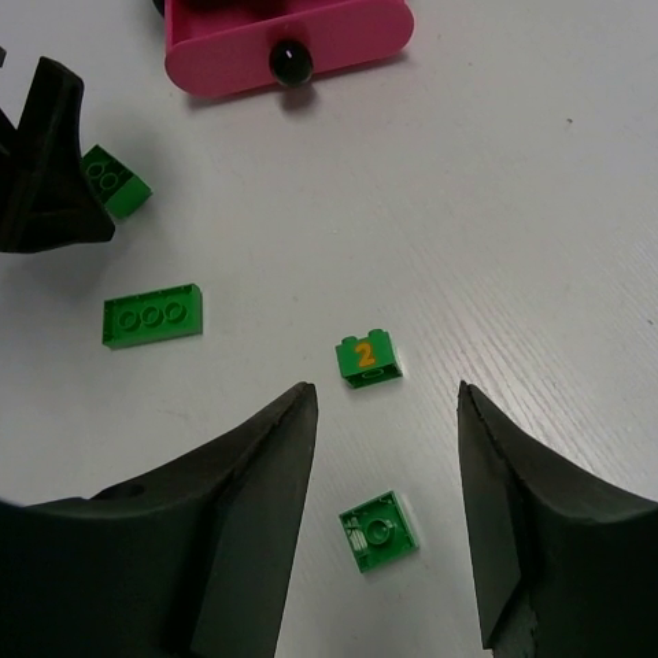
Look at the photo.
Question: Looking from the camera, where would a wedge on the black round knob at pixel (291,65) stop it from drifting sideways into the green lego at pixel (154,315), left or right?
Answer: left

Question: After rotating the frame by 180°, which direction from the green lego at pixel (154,315), left or right, would you look to find the black round knob?
Answer: left

Question: In a y-up frame laid over the photo, is the y component of the offset vector from the green lego at pixel (154,315) toward the black round knob negative or positive?
Answer: positive

